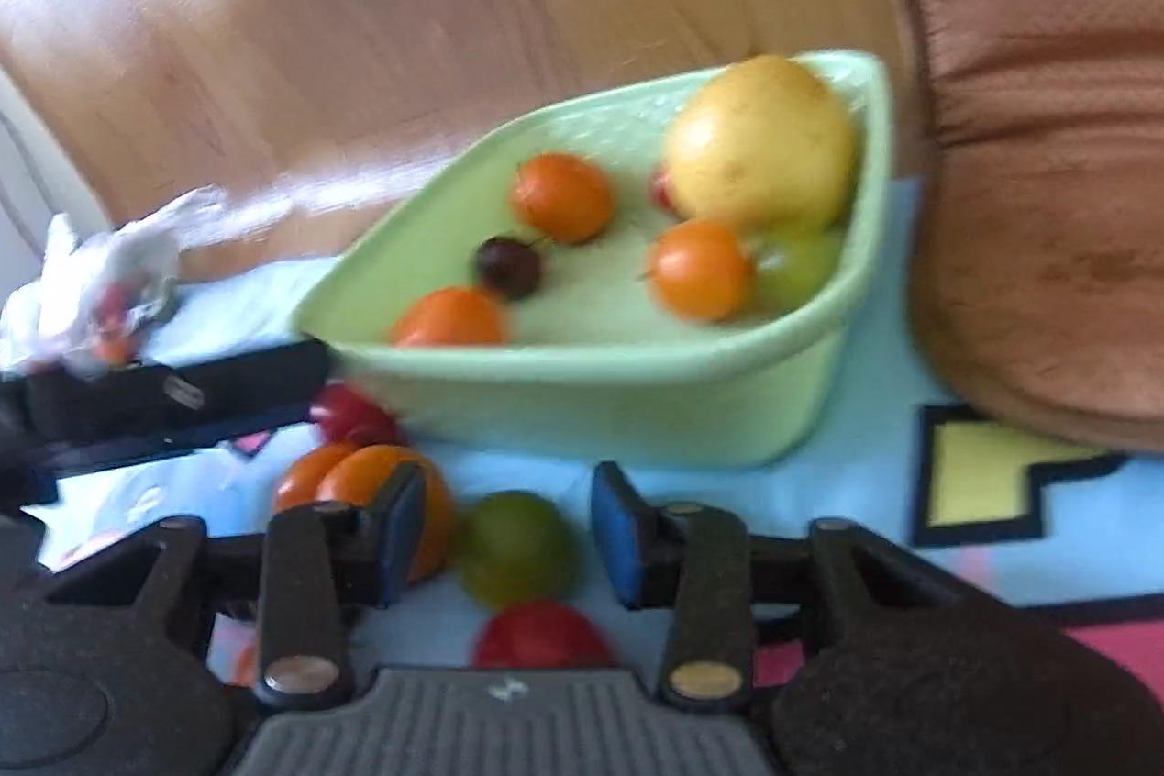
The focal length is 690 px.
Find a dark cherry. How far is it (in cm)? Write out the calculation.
Pixel: (509, 263)
Edge pixels: (478, 247), (540, 285)
Apparent span = sqrt((540 - 478)^2 + (285 - 247)^2) = 73 px
Actual span ≈ 2.7 cm
Depth = focal length * actual span / apparent span = 690 * 2.7 / 73 = 25.5 cm
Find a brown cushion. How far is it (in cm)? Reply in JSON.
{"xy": [1071, 96], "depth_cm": 16.8}
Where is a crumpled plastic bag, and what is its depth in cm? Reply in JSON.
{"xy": [99, 280], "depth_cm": 44.9}
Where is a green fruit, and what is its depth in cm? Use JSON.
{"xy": [516, 548], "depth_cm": 14.2}
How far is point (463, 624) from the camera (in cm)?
15.5
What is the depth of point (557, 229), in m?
0.266
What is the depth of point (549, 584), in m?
0.142
